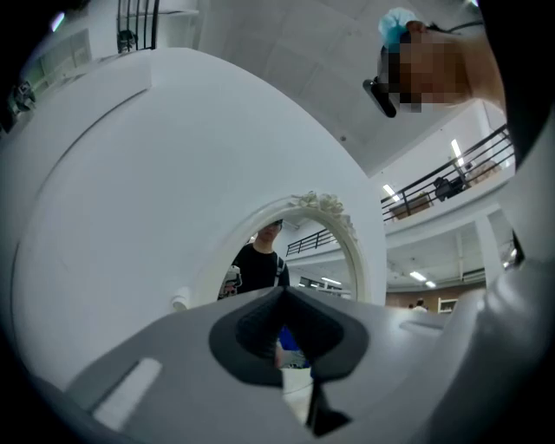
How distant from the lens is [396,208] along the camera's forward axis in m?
2.502

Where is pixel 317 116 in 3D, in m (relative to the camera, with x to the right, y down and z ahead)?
(1.165, -3.274, 3.319)

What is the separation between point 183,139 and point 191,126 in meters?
0.084

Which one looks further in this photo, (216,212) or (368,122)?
(368,122)

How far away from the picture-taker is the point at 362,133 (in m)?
3.215

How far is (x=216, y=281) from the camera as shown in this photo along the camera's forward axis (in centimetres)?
25.0

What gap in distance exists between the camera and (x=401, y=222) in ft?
6.831

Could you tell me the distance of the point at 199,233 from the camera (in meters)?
0.277

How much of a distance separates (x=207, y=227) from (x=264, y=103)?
78.9cm

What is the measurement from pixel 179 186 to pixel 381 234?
96.2 centimetres

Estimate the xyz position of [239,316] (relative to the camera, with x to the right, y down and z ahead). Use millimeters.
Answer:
(-23, 54, 63)

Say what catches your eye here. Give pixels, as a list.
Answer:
- mirror (304, 251)

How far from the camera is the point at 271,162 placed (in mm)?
443

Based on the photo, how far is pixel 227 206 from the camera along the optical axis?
1.059 ft

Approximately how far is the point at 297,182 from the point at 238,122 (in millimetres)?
365

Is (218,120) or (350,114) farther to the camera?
(350,114)

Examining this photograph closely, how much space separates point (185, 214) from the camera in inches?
10.85

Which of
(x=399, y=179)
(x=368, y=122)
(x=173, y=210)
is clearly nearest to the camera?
(x=173, y=210)
